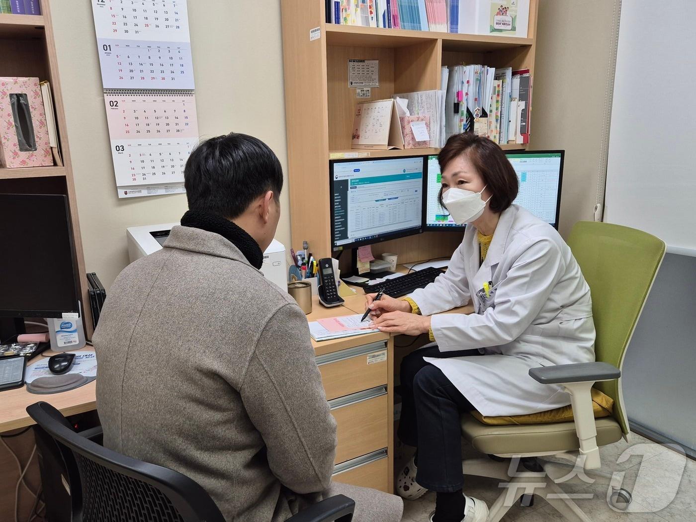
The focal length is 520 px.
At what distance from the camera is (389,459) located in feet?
6.15

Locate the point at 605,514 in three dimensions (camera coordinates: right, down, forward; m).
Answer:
(0.96, 0.95, 1.93)

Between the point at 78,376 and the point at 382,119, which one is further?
the point at 382,119

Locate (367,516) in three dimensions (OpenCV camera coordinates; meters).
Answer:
(0.05, 0.59, 1.19)

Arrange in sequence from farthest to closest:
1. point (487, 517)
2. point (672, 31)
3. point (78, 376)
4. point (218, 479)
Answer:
point (672, 31) > point (487, 517) > point (78, 376) > point (218, 479)

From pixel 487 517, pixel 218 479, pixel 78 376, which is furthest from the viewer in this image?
pixel 487 517

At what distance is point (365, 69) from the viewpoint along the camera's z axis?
2.35 m

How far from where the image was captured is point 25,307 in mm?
1567

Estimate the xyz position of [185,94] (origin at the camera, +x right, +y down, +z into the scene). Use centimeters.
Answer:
(-63, -65, 202)

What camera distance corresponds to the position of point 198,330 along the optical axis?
0.87m

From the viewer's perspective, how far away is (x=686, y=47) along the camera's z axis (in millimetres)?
2055

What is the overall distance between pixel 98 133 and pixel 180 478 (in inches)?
61.0

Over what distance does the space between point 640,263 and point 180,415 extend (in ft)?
4.58

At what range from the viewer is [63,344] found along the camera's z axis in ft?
5.36

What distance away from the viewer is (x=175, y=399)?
2.83 ft

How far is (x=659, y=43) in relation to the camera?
84.5 inches

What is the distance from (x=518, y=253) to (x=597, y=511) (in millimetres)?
1087

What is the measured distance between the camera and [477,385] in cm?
162

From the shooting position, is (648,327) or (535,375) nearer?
(535,375)

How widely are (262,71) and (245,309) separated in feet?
5.15

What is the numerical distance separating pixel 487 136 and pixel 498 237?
2.84ft

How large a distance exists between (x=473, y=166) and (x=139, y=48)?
128 cm
